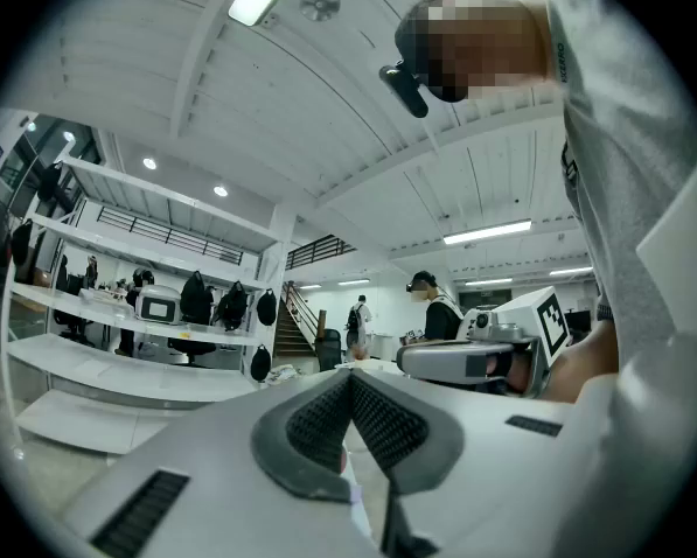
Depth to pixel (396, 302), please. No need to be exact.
455 centimeters
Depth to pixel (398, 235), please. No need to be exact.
309 centimeters
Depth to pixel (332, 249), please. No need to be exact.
519 centimeters
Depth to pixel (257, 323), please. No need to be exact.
154 centimeters
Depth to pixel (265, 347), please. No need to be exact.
118 centimeters
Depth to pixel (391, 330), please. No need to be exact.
437 centimeters
